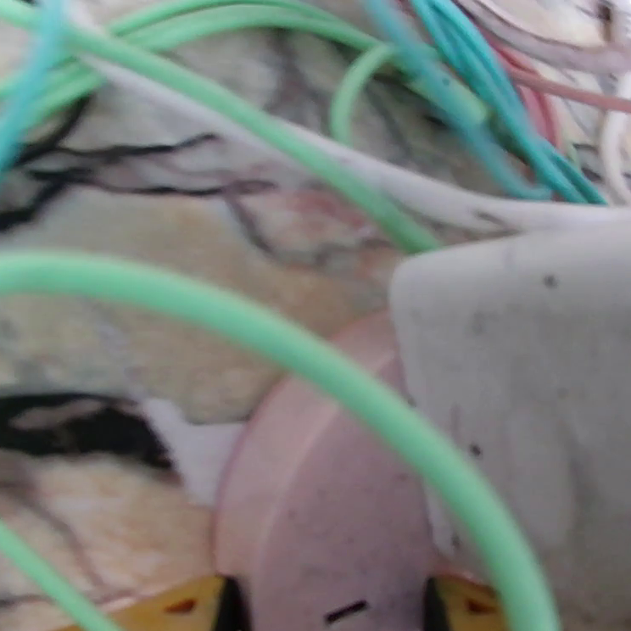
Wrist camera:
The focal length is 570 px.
If the white adapter block @ 601,431 were moved to exactly where the round pink socket is, would it look bigger in the photo? No.
Which one, the round pink socket or the white adapter block @ 601,431, is not the rightmost of the two? The round pink socket.
If the arm swaps the places of the round pink socket and the white adapter block @ 601,431, which way does the round pink socket travel in the image, left or right? Right.
If they were exactly equal in size, which would fill less of the frame: the white adapter block @ 601,431 or the round pink socket? The round pink socket.
Sorting by position in the frame with the lowest in the image listed first, which of the round pink socket or the white adapter block @ 601,431 comes first? The round pink socket.
